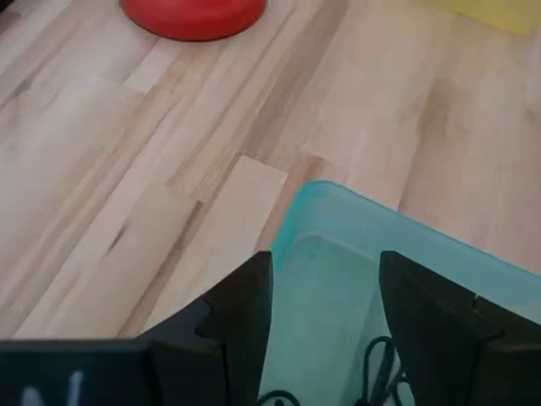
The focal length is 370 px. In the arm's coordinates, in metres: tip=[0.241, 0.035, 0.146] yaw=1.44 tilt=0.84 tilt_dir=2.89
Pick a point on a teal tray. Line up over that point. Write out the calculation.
Teal tray: at (519, 281)
Where the gripper would land: (281, 341)
Offset right in the picture ≈ 0.142 m
Offset up in the picture ≈ 0.030 m
Picture right, in the arm's axes = (cos(yaw), sin(yaw)) = (cos(1.44), sin(1.44)) = (0.130, 0.991)
Picture up, in the arm's axes = (-sin(yaw), cos(yaw)) = (-0.991, 0.130)
Move = offset right * picture right + offset up * picture up = 0.142 * (0.130, 0.991) + 0.030 * (-0.991, 0.130) = (-0.011, 0.145) m
Target = tip + move = (0.241, 0.035) + (-0.011, 0.145) = (0.230, 0.180) m
Distance to move = sqrt((-0.011)^2 + 0.145^2) = 0.145 m
Already lined up (within 0.02 m)? 0.145 >= 0.02, so no
